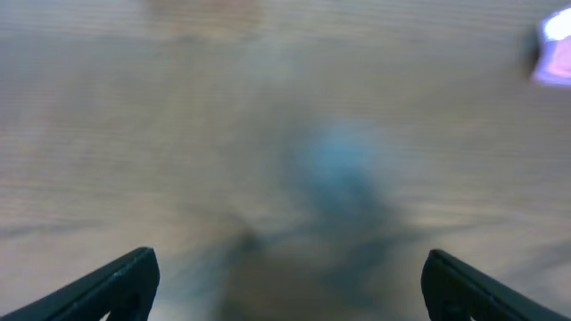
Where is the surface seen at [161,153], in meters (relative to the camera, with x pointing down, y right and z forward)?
(-0.005, -0.091, 0.209)

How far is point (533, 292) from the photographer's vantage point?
16.9cm

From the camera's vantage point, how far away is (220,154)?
0.689 feet

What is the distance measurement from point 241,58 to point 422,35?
17.7 cm

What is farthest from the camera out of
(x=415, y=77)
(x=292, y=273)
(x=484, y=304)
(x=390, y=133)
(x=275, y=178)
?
(x=415, y=77)

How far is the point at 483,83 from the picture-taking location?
0.826ft

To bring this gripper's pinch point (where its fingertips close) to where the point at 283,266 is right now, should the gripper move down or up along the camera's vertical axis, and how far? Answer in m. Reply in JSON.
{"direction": "down", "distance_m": 0.029}

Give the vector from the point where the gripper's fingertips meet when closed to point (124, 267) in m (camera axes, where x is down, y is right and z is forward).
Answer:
(-0.005, -0.043, -0.018)

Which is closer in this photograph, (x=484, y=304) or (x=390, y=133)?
(x=484, y=304)

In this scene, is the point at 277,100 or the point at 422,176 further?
the point at 277,100

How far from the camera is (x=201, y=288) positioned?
0.166 metres

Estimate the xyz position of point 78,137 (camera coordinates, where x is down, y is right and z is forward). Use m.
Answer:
(-0.018, -0.156, 0.214)

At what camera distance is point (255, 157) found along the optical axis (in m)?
0.209

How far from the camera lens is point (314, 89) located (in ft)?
0.797

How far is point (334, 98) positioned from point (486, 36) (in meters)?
0.180

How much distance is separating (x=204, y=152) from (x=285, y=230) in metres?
0.082

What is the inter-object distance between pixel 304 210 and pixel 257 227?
0.107ft

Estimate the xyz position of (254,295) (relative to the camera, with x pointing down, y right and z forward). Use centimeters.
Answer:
(7.7, -1.9, 16.5)

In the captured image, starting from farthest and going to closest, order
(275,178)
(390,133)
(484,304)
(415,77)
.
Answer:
(415,77) > (390,133) > (275,178) > (484,304)

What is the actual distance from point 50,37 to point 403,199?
0.340 m

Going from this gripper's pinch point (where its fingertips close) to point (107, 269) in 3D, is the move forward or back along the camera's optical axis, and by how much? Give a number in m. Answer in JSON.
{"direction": "back", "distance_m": 0.021}

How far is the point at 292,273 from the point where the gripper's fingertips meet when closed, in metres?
0.083

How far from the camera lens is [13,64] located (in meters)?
0.249

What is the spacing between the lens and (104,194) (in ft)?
0.632

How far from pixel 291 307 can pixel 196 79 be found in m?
0.190

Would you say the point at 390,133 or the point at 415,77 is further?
the point at 415,77

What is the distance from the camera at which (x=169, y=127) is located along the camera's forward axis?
22.1 cm
